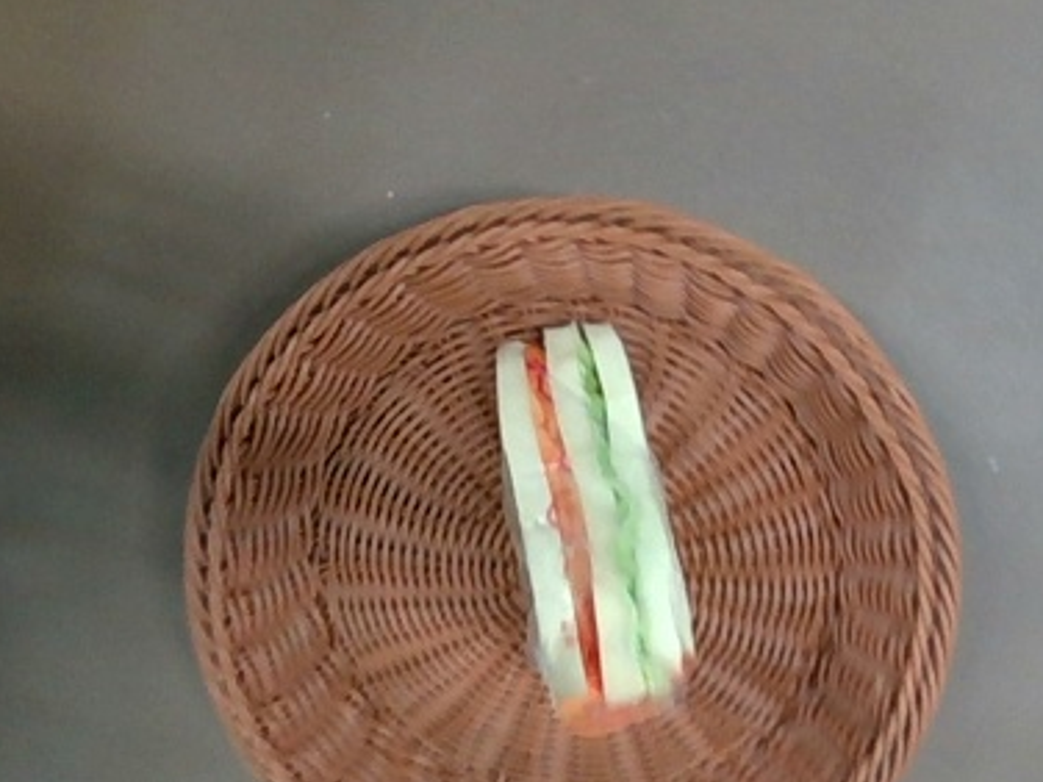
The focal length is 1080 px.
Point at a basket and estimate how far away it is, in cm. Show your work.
Location: (276, 669)
Edges: (188, 553), (958, 585)
Size in the image = sqrt((958 - 188)**2 + (585 - 553)**2) = 771 px
Actual size ~ 29.0 cm
Distance = focal length * actual size / size in the image = 1080 * 29.0 / 771 = 40.6 cm
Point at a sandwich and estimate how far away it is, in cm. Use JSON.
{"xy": [595, 528], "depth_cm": 37.0}
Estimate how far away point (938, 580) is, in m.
0.393
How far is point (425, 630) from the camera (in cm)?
45.5
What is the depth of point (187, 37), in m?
0.416
